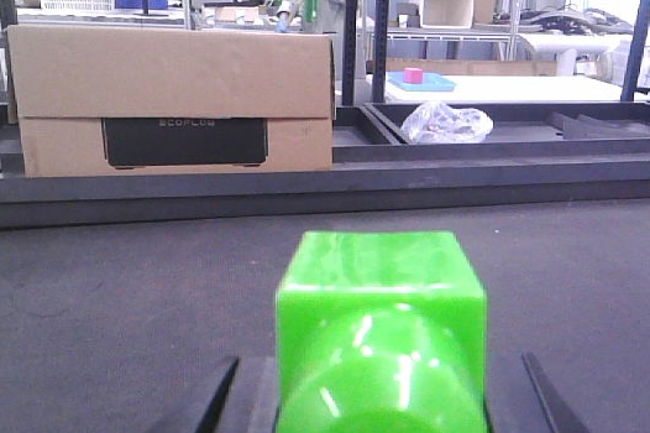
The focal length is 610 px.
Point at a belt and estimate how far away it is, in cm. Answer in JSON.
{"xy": [630, 300], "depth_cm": 78.5}
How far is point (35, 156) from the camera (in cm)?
88.2
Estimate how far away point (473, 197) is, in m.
1.06
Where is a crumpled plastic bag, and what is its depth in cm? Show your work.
Pixel: (445, 123)
Edge pixels: (403, 123), (492, 123)
Size in the image = 492 − 403 = 89 px
Physical size ≈ 25.9 cm
Distance from the camera = focal length × physical size / size in the image = 610 × 25.9 / 89 = 177.5 cm
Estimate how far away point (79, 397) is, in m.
0.57
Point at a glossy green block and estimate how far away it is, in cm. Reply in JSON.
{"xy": [381, 324], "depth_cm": 9.0}
